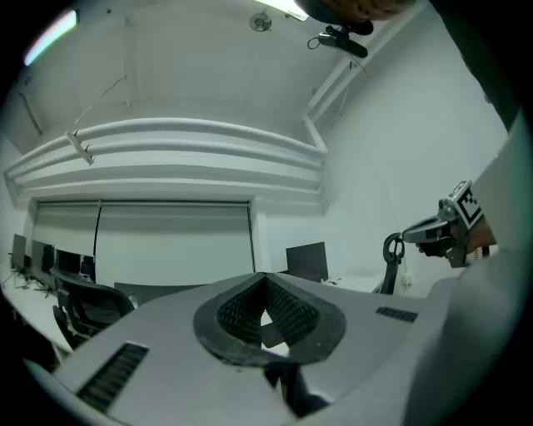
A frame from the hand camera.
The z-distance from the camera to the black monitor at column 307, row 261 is 105 cm.
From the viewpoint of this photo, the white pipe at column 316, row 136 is 120 cm away.
